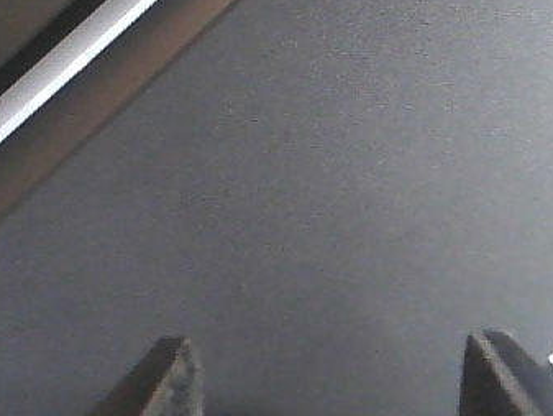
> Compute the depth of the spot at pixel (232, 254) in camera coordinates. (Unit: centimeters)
39.0 cm.
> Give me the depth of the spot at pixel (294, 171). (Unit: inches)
15.3 in.
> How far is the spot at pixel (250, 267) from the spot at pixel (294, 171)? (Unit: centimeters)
5.3 cm.
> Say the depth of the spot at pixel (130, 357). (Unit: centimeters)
38.4 cm.
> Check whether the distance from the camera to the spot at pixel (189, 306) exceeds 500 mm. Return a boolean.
False
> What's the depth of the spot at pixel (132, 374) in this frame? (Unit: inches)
4.0 in.
